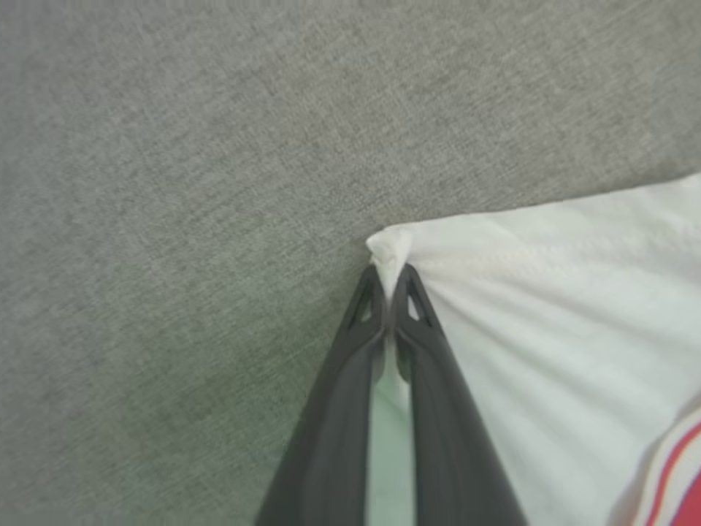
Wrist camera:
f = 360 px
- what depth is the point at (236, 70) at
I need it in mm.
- about 91 millimetres
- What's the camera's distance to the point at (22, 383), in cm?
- about 10.4 centimetres
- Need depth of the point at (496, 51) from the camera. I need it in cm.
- about 8.5 centimetres
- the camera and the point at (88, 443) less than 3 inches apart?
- nope
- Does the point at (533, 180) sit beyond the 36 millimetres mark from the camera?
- yep
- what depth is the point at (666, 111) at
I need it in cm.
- about 8.3 centimetres
